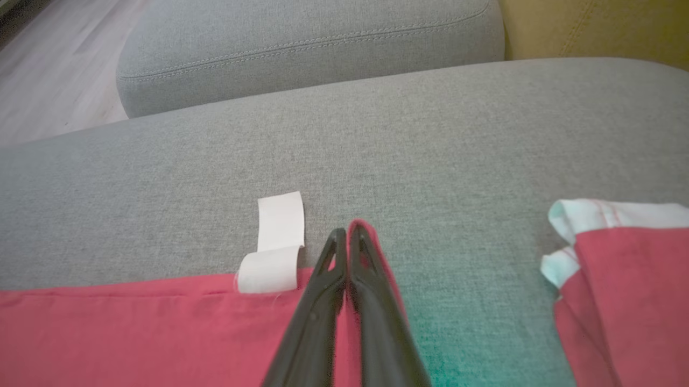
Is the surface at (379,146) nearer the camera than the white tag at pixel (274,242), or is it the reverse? The white tag at pixel (274,242)
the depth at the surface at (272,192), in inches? Around 6.2in
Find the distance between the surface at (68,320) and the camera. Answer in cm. Around 12.7cm
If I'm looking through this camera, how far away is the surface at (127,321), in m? Around 0.123m
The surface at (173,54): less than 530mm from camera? Yep
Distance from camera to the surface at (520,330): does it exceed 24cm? Nope
